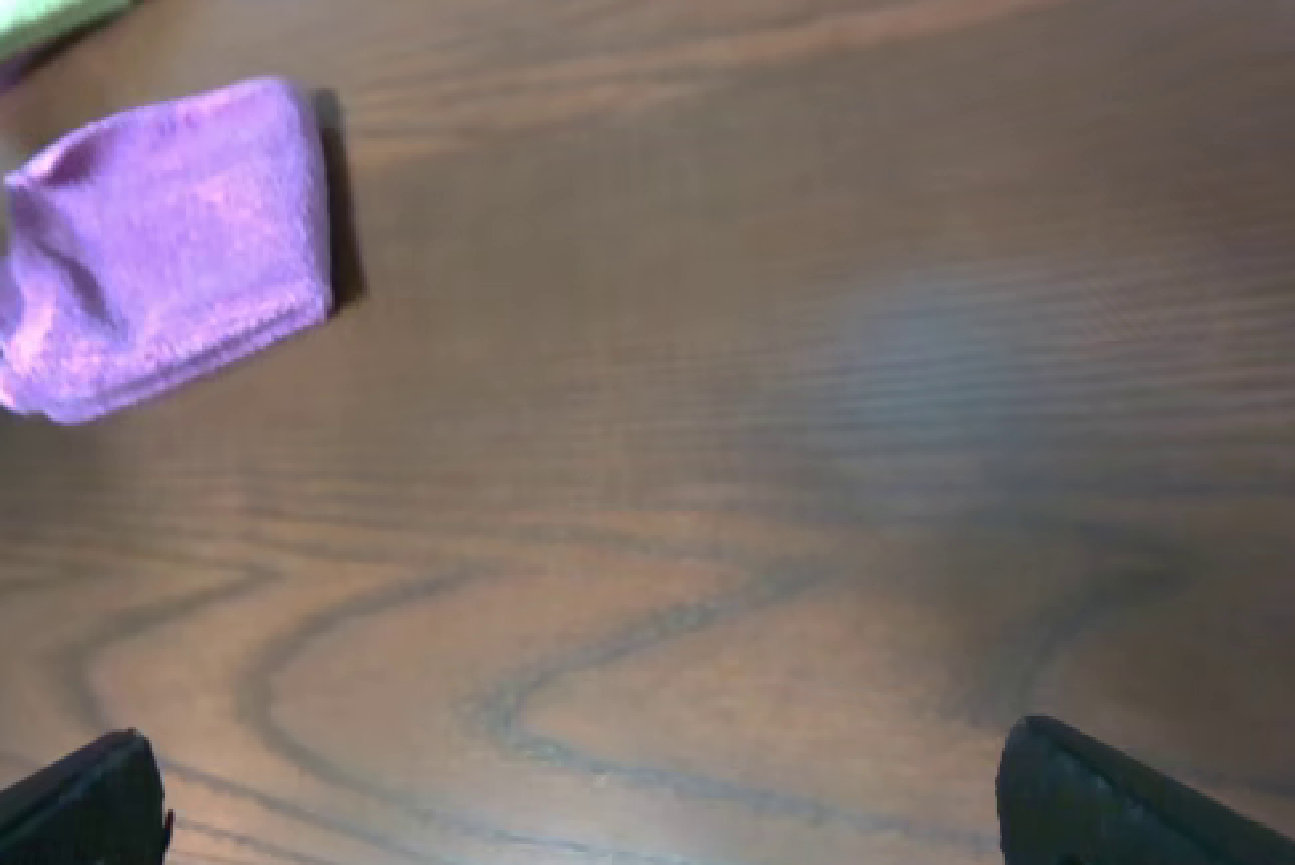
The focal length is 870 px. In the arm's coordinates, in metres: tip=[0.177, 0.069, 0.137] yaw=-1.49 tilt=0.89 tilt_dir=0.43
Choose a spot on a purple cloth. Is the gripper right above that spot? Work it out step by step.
Purple cloth: at (163, 267)
Where the gripper would land: (788, 818)
Offset right in the image ~ -0.225 m
Offset up in the image ~ 0.207 m
Image right, in the arm's axes = (cos(yaw), sin(yaw)) = (cos(-1.49), sin(-1.49)) = (0.081, -0.997)
Image up, in the arm's axes = (-sin(yaw), cos(yaw)) = (0.997, 0.081)
Move = offset right * image right + offset up * image up = -0.225 * (0.081, -0.997) + 0.207 * (0.997, 0.081) = (0.188, 0.241) m
Target = tip + move = (0.177, 0.069) + (0.188, 0.241) = (0.365, 0.310) m
Length of the move = sqrt(0.188**2 + 0.241**2) = 0.306 m
Lined up (within 0.02 m)? 0.306 >= 0.02, so no
